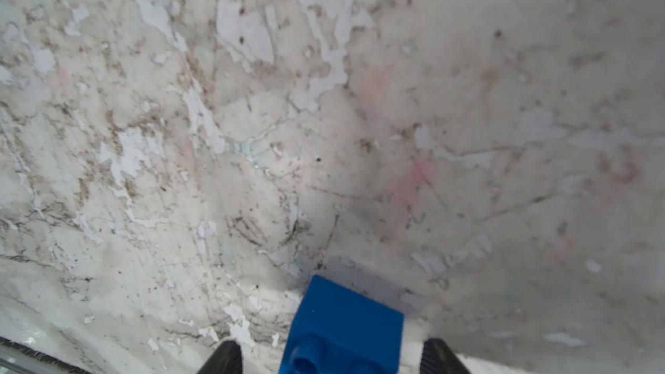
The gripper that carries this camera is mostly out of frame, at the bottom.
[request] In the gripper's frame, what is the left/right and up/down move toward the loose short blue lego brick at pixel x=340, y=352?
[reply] 5 mm to the right, 8 mm up
